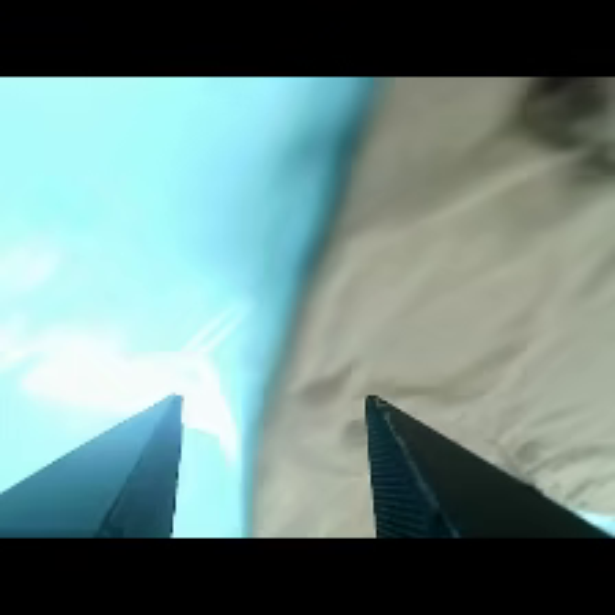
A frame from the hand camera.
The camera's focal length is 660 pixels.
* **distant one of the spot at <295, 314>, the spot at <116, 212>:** the spot at <295, 314>
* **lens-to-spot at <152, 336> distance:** 8.1 inches
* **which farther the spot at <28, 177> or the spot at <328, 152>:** the spot at <328, 152>
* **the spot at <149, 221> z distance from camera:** 7.1 inches
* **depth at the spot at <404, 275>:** 9.7 inches
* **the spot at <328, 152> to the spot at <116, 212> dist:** 2.6 inches
